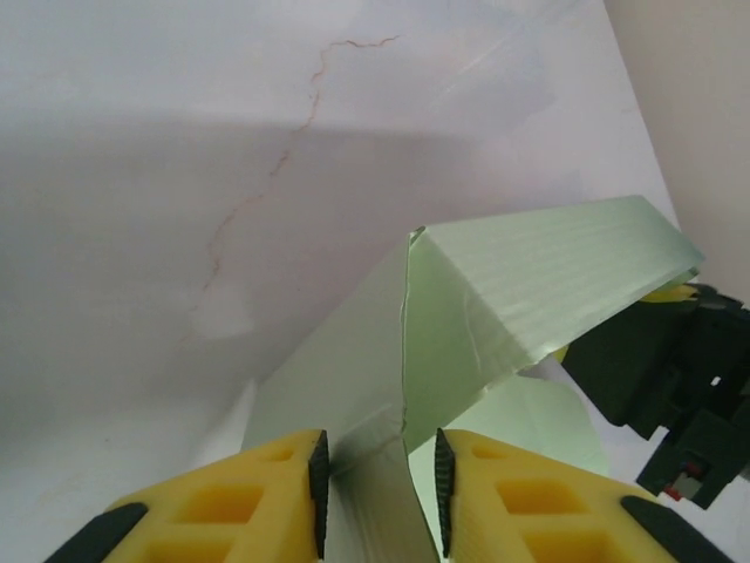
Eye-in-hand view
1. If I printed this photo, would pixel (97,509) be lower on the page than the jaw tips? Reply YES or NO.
YES.
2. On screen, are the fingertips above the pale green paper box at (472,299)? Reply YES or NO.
NO.
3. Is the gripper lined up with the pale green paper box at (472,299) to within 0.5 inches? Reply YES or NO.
NO.
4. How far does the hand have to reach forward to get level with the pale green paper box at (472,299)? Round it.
~2 centimeters.
